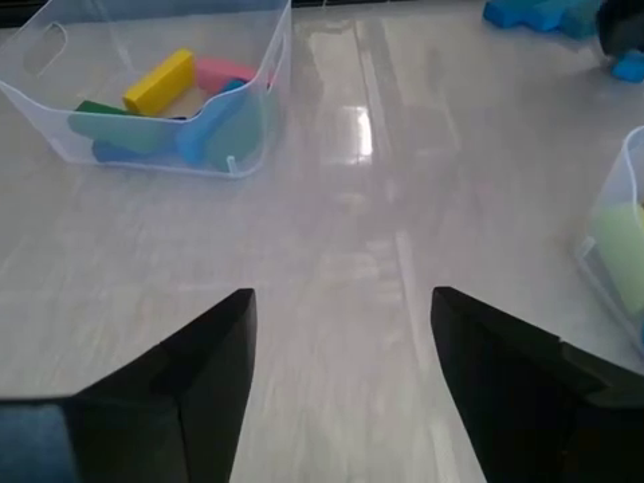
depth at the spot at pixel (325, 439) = 222 mm
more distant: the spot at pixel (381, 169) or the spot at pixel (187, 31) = The spot at pixel (187, 31)
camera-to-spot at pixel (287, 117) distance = 372 mm
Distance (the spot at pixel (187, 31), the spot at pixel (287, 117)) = 181 mm
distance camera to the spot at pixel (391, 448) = 219 mm
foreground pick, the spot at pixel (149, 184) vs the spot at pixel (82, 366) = The spot at pixel (82, 366)
